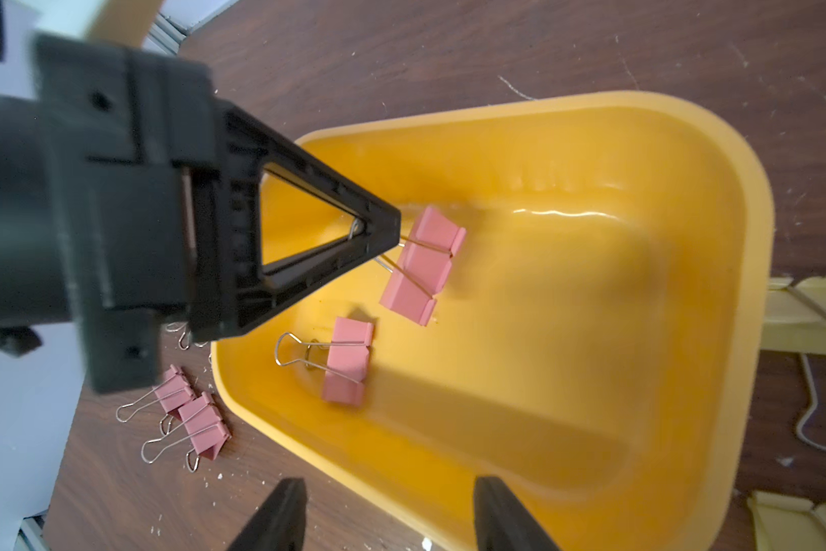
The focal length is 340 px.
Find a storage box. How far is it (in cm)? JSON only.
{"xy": [762, 208], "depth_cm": 9.9}
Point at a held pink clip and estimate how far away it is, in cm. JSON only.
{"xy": [423, 266], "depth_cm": 17.8}
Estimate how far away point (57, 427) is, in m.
0.486
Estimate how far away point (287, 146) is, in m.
0.111
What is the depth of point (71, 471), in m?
0.434
